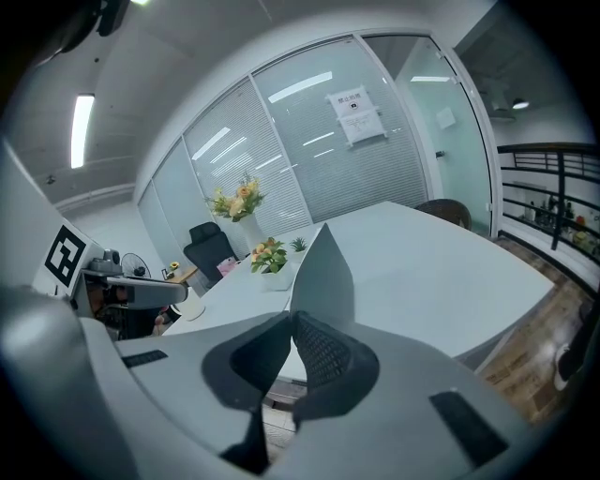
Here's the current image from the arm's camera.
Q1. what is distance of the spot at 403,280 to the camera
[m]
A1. ~0.24 m.

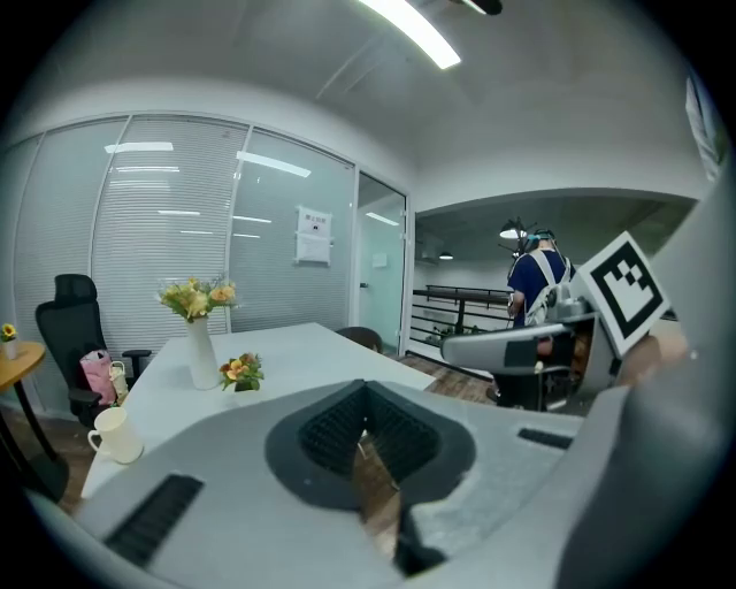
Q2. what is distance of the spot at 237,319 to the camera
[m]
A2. ~1.09 m.

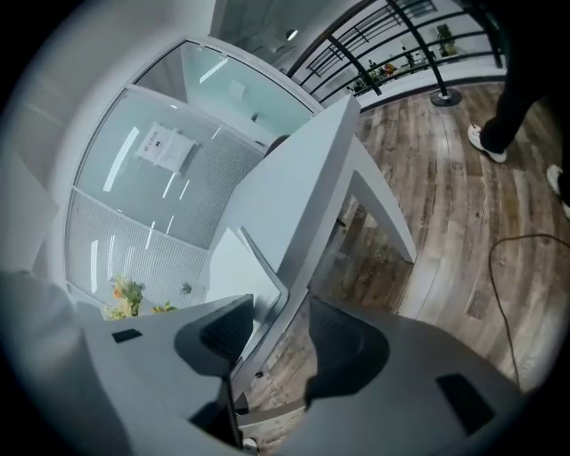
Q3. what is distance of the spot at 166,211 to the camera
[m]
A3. ~0.93 m.

